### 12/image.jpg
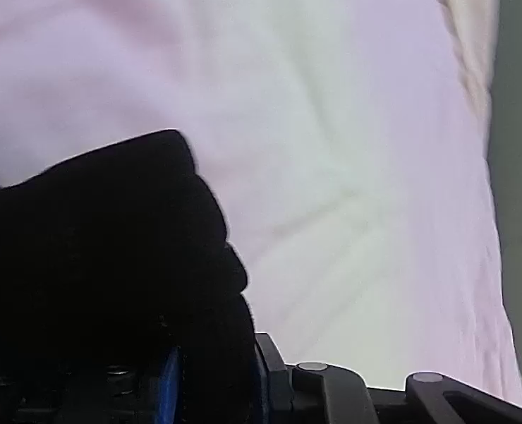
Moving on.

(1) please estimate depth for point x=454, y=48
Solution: 59.2cm
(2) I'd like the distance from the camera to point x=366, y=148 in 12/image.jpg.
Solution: 37.2cm
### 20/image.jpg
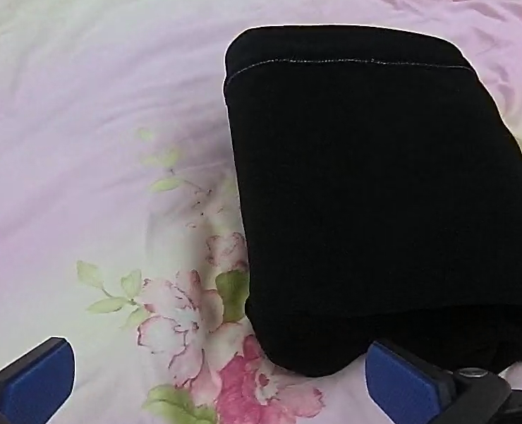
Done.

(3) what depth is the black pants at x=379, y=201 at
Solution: 32.3cm
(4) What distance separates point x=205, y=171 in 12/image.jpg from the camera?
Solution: 23.6cm
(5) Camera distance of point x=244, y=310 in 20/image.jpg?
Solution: 33.7cm
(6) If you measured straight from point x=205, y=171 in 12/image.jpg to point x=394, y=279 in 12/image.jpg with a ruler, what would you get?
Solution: 24.5cm
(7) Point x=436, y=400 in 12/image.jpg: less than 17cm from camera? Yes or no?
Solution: Yes
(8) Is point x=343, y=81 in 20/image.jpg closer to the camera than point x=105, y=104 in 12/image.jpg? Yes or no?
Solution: No
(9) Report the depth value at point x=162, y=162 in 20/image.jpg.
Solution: 43.0cm
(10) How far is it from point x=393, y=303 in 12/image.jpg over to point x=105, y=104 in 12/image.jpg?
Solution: 31.4cm
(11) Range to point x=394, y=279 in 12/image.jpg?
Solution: 42.6cm
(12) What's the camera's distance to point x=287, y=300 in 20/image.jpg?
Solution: 28.2cm
